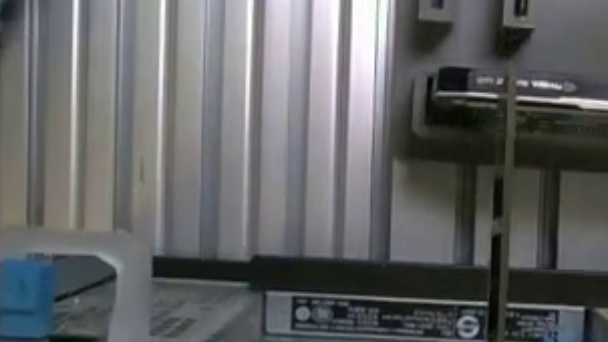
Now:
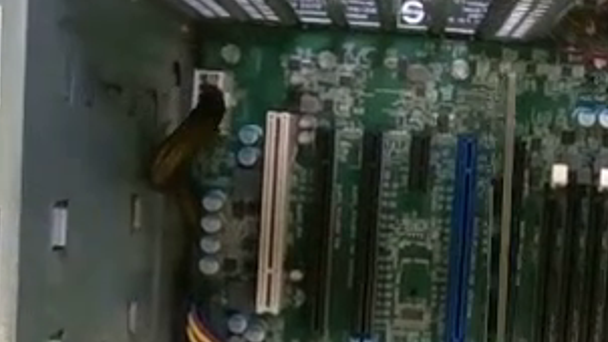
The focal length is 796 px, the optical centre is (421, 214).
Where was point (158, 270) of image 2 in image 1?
out of view
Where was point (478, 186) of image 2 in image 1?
out of view
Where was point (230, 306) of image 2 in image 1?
out of view
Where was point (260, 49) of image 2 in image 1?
out of view
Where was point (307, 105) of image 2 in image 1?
out of view
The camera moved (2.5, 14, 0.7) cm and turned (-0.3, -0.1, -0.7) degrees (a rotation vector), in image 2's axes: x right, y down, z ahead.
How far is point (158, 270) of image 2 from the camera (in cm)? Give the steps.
Match in image 1: out of view, so can't triangulate
Depth by eye ≈ 32.6 cm
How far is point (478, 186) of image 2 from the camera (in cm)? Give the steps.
Match in image 1: out of view, so can't triangulate
Depth by eye ≈ 35.2 cm
